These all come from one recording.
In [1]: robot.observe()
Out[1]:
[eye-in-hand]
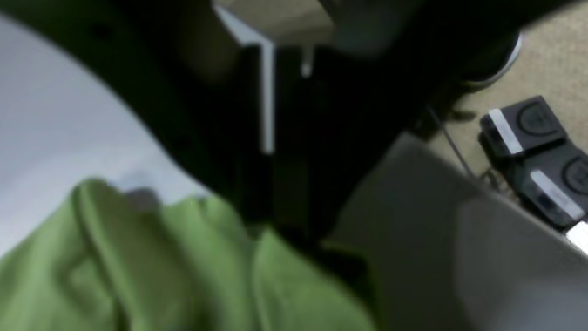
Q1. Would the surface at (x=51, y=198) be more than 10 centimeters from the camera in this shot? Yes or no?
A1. yes

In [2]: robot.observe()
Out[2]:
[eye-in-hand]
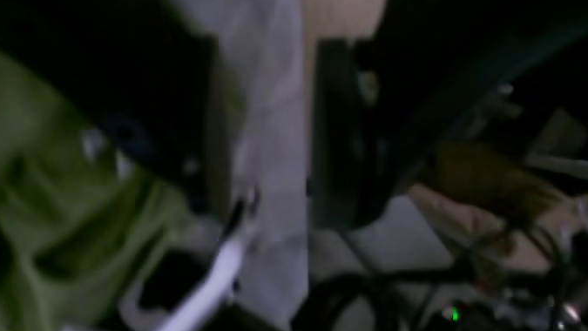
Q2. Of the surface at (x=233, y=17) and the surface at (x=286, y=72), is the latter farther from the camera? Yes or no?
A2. yes

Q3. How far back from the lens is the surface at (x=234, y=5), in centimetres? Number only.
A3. 26.8

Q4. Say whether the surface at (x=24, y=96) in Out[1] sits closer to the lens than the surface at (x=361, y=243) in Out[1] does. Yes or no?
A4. no

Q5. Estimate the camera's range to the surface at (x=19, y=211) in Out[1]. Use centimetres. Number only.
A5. 20.0

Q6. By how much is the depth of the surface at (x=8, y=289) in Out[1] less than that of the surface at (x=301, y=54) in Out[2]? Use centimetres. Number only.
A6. 15.0

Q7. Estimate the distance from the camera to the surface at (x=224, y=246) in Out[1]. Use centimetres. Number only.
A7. 13.1

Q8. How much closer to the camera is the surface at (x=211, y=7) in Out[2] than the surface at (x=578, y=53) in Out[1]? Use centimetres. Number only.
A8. 57.8

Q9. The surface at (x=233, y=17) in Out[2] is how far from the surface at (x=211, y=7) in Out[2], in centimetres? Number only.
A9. 1.6

